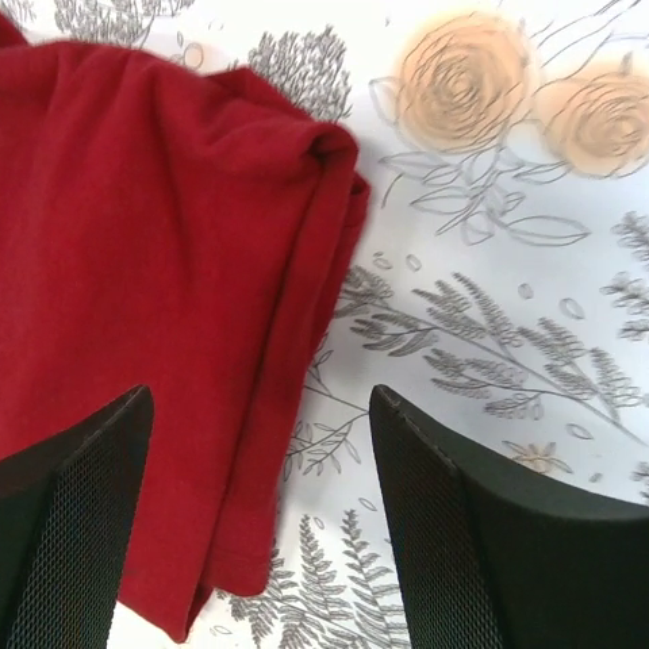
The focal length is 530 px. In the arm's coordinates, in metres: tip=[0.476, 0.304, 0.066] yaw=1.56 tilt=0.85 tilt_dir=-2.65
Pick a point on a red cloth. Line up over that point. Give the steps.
Red cloth: at (115, 219)
Where the gripper would land: (317, 370)
Offset right in the picture ≈ -0.067 m
Offset up in the picture ≈ 0.052 m
Picture right, in the arm's axes = (cos(yaw), sin(yaw)) = (cos(1.56), sin(1.56)) = (0.011, 1.000)
Picture up, in the arm's axes = (-sin(yaw), cos(yaw)) = (-1.000, 0.011)
Move = offset right × picture right + offset up × picture up = -0.067 × (0.011, 1.000) + 0.052 × (-1.000, 0.011) = (-0.053, -0.066) m
Target = tip + move = (0.476, 0.304) + (-0.053, -0.066) = (0.423, 0.238) m
Length of the move = √((-0.053)² + (-0.066)²) = 0.085 m
Already lined up (within 0.02 m)? 0.085 ≥ 0.02, so no
